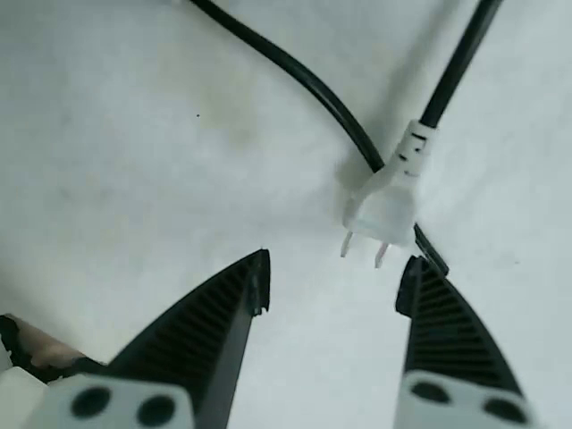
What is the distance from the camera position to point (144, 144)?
146 millimetres

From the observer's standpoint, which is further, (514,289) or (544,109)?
(514,289)

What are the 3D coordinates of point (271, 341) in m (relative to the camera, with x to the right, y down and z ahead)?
(-0.005, 0.062, 0.190)

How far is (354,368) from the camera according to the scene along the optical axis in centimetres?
19.3

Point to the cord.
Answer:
(456, 63)

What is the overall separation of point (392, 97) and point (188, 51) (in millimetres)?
67

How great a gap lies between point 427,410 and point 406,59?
0.098 m

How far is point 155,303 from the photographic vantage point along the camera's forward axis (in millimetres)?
185

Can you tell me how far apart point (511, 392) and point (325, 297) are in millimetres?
101

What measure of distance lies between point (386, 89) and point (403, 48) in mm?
13

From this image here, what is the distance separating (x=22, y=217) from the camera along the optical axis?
16.8 cm

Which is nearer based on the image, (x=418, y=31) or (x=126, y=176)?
(x=418, y=31)

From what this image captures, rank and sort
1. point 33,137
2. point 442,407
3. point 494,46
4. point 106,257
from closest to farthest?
point 442,407
point 494,46
point 33,137
point 106,257

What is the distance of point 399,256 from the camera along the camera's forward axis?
0.523 feet

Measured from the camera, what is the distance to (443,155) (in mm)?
138

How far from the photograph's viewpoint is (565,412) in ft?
0.638

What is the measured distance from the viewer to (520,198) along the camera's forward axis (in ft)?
0.470

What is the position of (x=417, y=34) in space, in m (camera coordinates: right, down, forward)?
(0.041, -0.052, 0.121)
